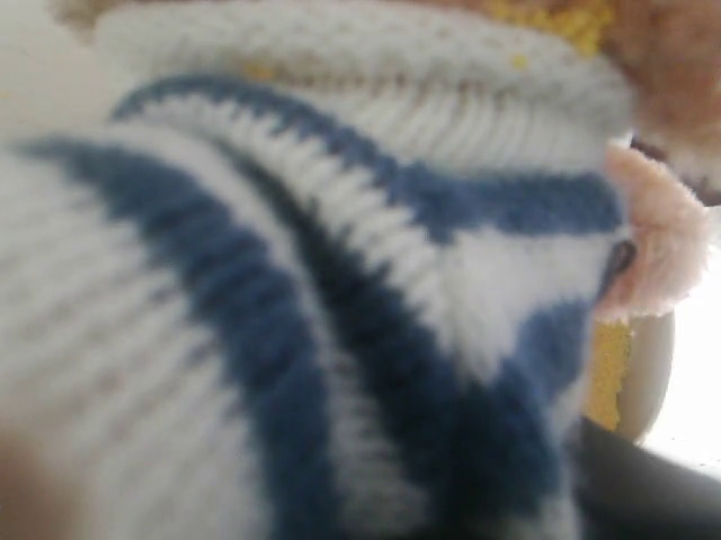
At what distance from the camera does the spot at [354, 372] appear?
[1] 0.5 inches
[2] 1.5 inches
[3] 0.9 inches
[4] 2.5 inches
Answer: [4]
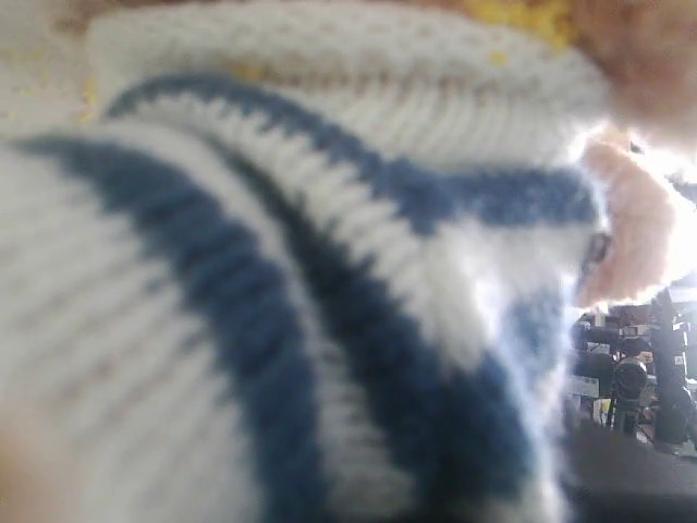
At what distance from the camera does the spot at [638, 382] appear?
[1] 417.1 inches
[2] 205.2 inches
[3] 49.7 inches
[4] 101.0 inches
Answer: [3]
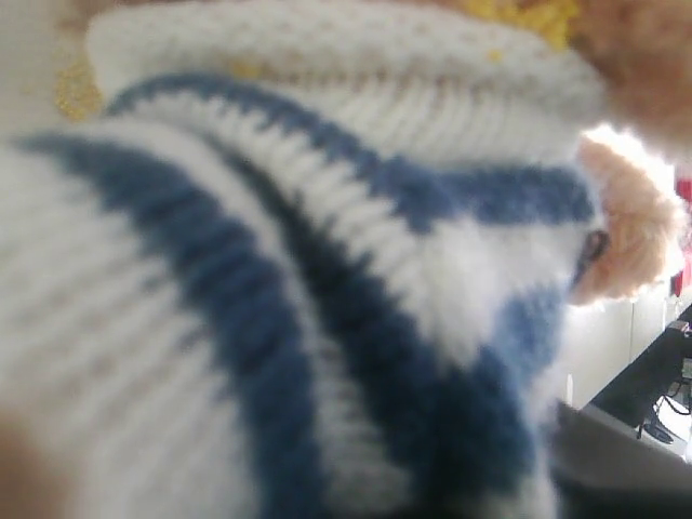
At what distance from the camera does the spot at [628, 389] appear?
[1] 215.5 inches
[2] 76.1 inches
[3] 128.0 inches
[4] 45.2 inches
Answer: [4]
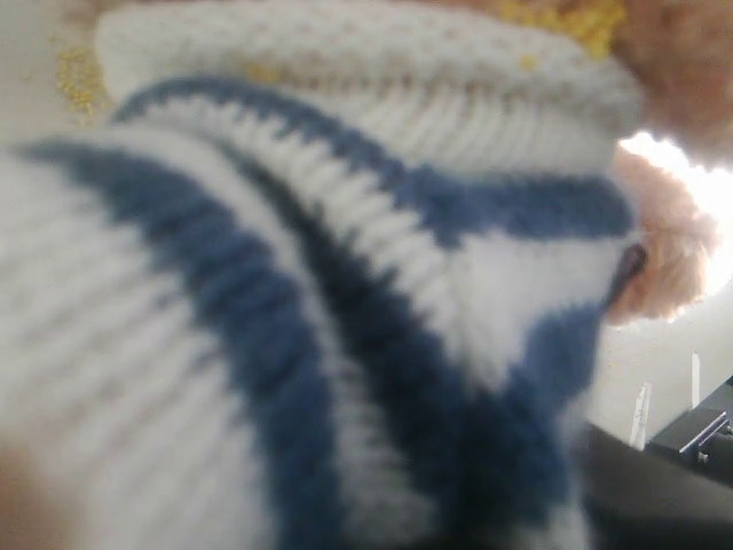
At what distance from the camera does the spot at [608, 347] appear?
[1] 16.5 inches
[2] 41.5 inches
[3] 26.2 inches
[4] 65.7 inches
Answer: [1]
